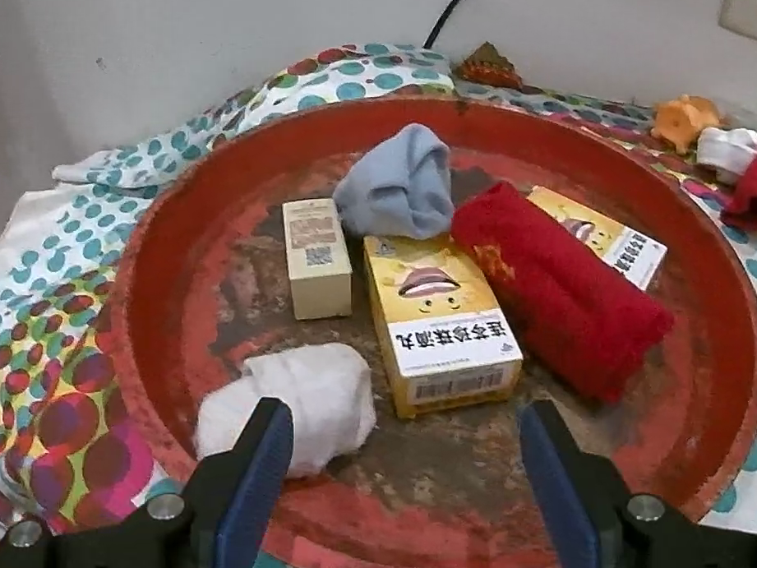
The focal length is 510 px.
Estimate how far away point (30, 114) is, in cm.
63.5
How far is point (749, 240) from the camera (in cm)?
31.9
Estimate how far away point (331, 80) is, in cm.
40.8
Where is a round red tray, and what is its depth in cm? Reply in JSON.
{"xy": [700, 362], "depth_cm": 23.3}
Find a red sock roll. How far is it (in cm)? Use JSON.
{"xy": [557, 288], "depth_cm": 21.4}
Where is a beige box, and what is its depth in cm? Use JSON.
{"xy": [317, 269], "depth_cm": 22.9}
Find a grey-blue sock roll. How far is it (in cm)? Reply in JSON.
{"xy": [402, 182], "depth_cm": 21.7}
